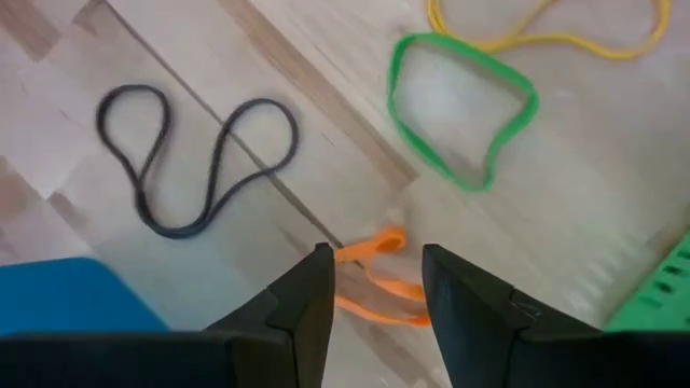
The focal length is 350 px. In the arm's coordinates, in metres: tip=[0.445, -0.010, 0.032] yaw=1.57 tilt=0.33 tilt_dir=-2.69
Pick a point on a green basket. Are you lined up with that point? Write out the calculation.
Green basket: at (654, 310)
Where the gripper would land: (385, 239)
Offset right in the picture ≈ 0.092 m
Offset up in the picture ≈ -0.020 m
Picture right, in the arm's axes = (cos(yaw), sin(yaw)) = (cos(1.57), sin(1.57)) = (0.001, 1.000)
Picture up, in the arm's axes = (-sin(yaw), cos(yaw)) = (-1.000, 0.001)
Move = offset right * picture right + offset up * picture up = 0.092 * (0.001, 1.000) + (-0.020) * (-1.000, 0.001) = (0.020, 0.092) m
Target = tip + move = (0.445, -0.010) + (0.020, 0.092) = (0.465, 0.082) m
Length of the move = sqrt(0.020^2 + 0.092^2) = 0.094 m
Lined up (within 0.02 m)? 0.094 >= 0.02, so no
